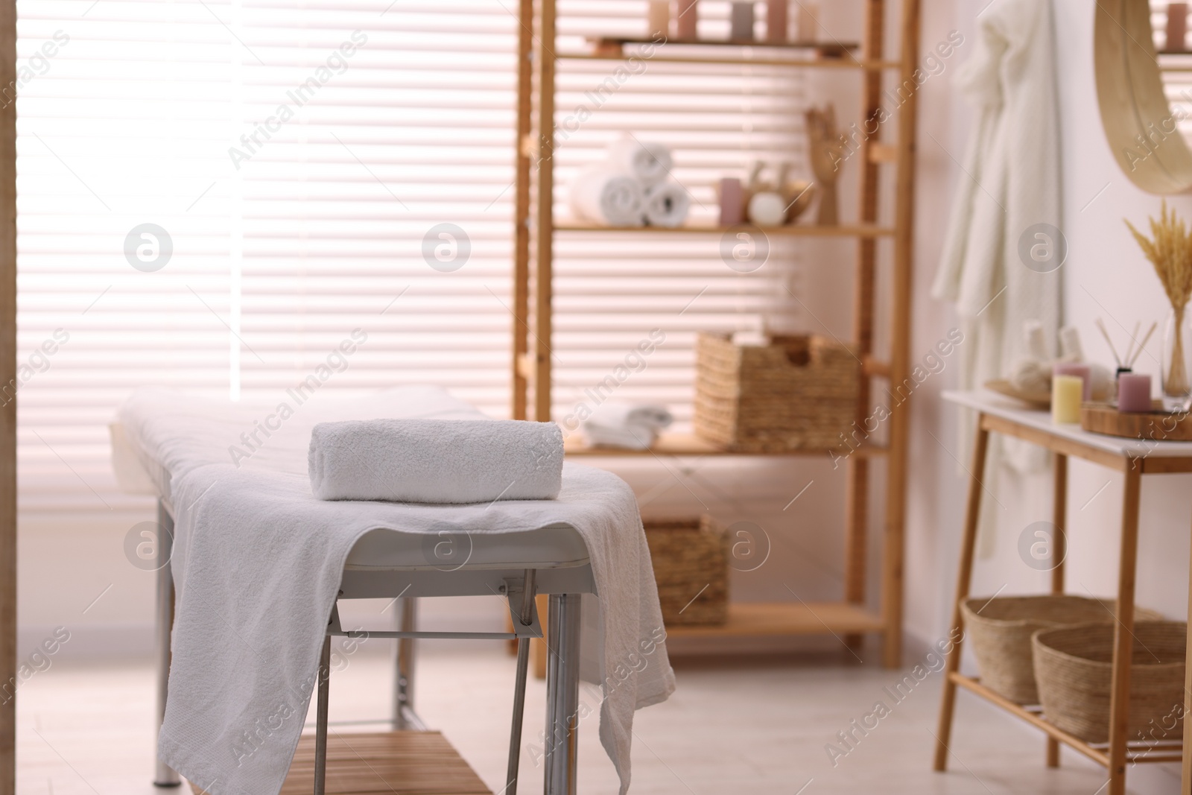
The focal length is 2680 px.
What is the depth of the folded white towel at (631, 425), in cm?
636.9
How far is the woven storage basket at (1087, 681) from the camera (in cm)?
453.3
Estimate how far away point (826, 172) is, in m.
6.546
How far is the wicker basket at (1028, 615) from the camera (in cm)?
507.5
